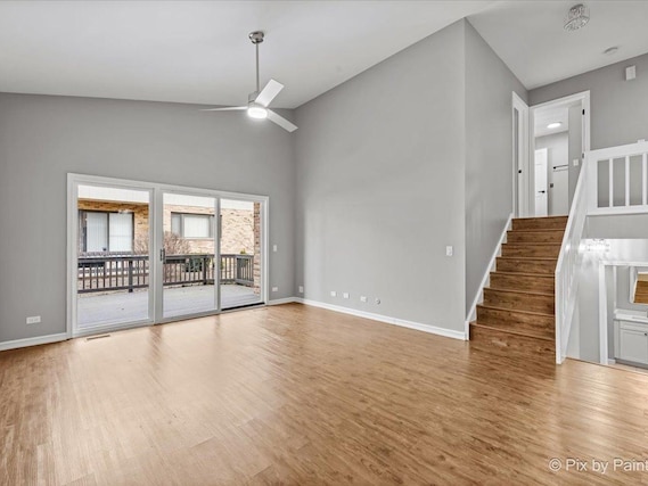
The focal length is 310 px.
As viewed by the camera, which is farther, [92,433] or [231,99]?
[231,99]

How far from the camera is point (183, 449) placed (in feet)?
6.49

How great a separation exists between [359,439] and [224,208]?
190 inches

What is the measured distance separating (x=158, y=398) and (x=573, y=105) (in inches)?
307

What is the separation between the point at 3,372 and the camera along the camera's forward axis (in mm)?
3144

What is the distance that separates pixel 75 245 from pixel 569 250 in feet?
21.2

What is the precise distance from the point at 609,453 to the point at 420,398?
45.6 inches

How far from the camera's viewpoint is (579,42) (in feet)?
15.5

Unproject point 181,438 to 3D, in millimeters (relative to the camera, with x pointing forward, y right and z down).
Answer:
(2086, -960, 1319)

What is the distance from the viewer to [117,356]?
3609mm

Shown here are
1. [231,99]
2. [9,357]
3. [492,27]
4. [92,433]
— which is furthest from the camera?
[231,99]

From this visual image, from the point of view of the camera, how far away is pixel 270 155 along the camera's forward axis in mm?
6560

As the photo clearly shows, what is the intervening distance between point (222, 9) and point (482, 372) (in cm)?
444

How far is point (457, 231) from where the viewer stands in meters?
4.28

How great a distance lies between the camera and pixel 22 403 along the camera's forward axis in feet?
8.35

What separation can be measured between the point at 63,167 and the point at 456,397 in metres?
5.48

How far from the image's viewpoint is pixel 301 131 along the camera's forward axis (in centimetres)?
678

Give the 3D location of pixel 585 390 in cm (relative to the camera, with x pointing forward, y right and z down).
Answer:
(277, 227, 128)

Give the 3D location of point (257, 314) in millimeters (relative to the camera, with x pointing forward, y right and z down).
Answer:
(5624, -1197, 1294)

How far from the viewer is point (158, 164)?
16.7 ft

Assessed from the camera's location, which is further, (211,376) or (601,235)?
(601,235)

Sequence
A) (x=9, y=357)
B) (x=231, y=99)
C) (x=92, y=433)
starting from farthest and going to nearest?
(x=231, y=99), (x=9, y=357), (x=92, y=433)

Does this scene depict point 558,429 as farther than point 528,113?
No
